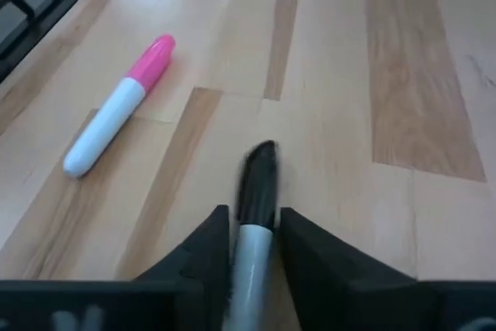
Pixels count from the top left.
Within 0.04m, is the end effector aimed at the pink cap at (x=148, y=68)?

No

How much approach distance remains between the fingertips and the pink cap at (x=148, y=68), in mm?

26

